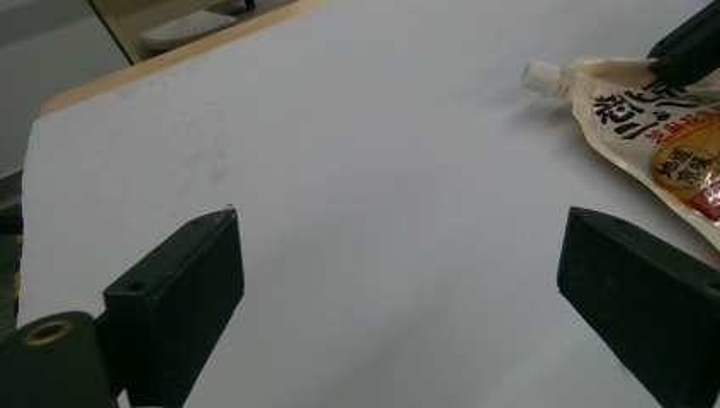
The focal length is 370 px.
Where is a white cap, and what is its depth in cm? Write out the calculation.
Location: (540, 80)
Opposite edges: (523, 73), (562, 83)
Apparent size = sqrt((562 - 523)^2 + (83 - 73)^2) = 40 px
Actual size ≈ 2.4 cm
Depth = focal length * actual size / apparent size = 370 * 2.4 / 40 = 22.2 cm
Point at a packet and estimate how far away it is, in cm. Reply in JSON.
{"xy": [649, 121], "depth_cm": 20.1}
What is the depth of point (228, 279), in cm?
8.8
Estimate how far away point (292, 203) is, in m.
0.216
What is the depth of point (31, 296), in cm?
19.8
